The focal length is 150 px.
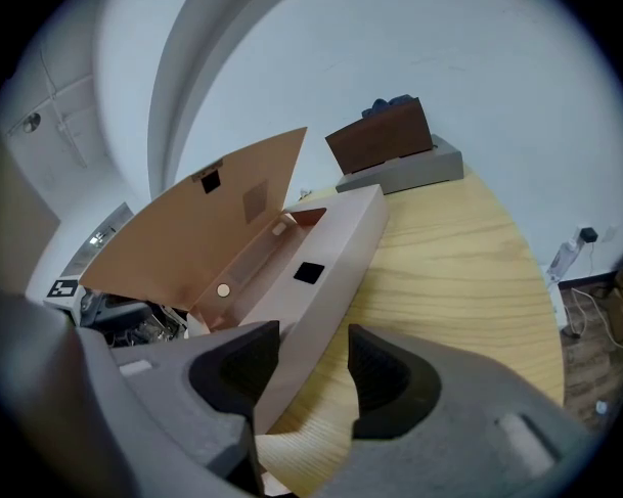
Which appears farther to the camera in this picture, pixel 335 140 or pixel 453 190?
pixel 335 140

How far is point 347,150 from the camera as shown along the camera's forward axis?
0.290 metres

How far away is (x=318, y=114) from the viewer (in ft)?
1.138

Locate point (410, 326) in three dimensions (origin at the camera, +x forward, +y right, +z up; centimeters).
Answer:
(11.0, 8.5, -6.7)

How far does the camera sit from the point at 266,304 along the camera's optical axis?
5.11 inches

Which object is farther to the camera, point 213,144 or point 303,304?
point 213,144

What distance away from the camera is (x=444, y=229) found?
15.2cm

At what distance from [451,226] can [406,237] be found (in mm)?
59

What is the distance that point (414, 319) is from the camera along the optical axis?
4.42 inches

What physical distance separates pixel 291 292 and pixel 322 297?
0.027 meters

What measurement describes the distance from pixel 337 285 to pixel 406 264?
89 millimetres

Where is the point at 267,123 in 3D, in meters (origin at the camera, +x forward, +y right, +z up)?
(0.418, -0.148, 0.415)

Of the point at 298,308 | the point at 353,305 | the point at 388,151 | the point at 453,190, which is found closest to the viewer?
the point at 298,308

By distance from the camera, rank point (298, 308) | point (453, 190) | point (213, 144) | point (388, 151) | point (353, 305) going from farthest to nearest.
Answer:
point (213, 144)
point (388, 151)
point (453, 190)
point (353, 305)
point (298, 308)

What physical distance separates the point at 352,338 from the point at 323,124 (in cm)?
49.4

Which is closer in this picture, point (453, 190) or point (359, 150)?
point (453, 190)

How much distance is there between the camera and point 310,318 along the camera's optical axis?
0.374ft

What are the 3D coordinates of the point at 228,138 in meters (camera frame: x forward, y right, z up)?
(0.513, -0.342, 0.453)

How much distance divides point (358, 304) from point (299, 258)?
0.080 metres

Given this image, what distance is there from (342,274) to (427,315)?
8.5cm

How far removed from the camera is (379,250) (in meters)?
0.193

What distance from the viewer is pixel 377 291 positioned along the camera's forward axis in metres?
0.152

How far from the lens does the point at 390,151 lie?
25.2 centimetres
